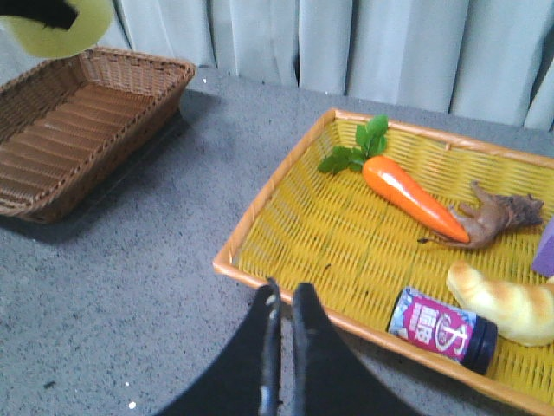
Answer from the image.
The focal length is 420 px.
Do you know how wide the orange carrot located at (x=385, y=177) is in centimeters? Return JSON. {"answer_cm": 3.1}
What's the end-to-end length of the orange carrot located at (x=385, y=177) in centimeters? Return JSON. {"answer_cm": 13.1}
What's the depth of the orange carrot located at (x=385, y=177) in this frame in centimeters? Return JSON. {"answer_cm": 48.8}
